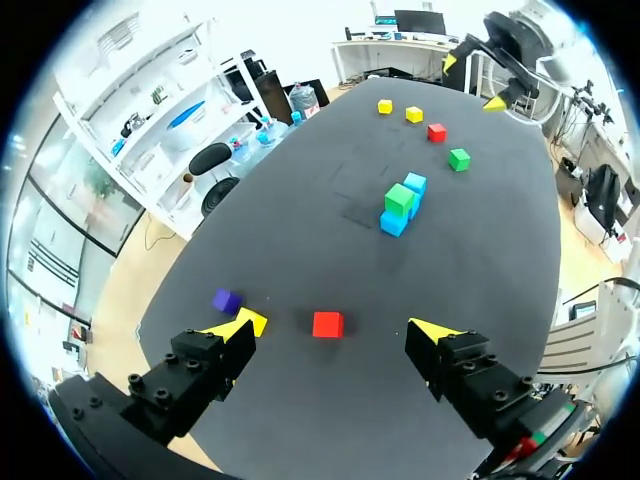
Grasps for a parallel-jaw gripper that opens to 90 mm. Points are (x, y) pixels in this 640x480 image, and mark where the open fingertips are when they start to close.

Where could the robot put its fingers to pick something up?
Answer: [[444, 164], [471, 163]]

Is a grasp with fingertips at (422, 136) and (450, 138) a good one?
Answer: Yes

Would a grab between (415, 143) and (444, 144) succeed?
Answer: No

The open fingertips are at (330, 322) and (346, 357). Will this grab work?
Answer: No

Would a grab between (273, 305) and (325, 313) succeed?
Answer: No

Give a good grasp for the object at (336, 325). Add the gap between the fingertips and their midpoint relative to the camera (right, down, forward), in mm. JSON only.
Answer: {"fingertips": [[311, 325], [351, 327]], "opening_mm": 52, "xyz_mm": [1, 104, 250]}

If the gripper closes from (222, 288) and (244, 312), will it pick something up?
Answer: Yes

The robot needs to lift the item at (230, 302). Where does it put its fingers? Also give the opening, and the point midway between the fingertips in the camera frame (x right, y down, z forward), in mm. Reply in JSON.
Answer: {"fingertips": [[225, 318], [235, 288]], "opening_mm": 53, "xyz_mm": [-158, 94, 298]}

